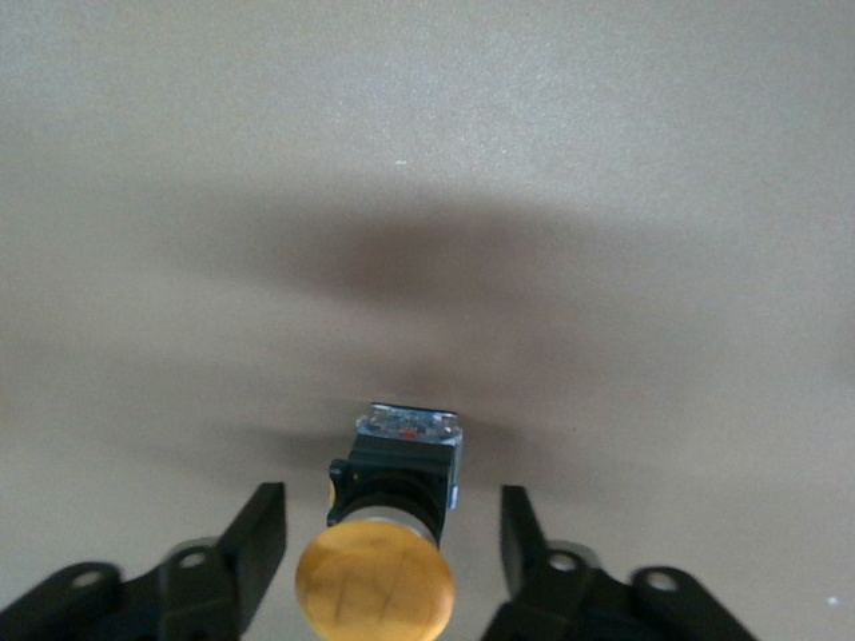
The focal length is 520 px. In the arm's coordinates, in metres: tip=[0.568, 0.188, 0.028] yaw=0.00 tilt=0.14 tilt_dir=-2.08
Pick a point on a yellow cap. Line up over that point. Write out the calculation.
Yellow cap: pixel (372, 581)
Where the gripper would land: (396, 510)
Gap right in the image ≈ 0.000 m
Gap up in the image ≈ 0.011 m (measured in the arm's xy plane; from this camera angle, the point appears below the landing spot)
Image right, in the arm's axes = (cos(yaw), sin(yaw)) = (cos(0.00), sin(0.00)) = (1.000, 0.000)
Image up, in the arm's axes = (-sin(yaw), cos(yaw)) = (0.000, 1.000)
Move = gap right × image right + gap up × image up = 0.000 × (1.000, 0.000) + 0.011 × (0.000, 1.000) = (0.000, 0.011) m
Target = tip + move = (0.568, 0.188) + (0.000, 0.011) = (0.568, 0.199) m
Distance to move = √(0.000² + 0.011²) = 0.011 m
Lined up before the move (within 0.02 m)? 0.011 < 0.02, so yes
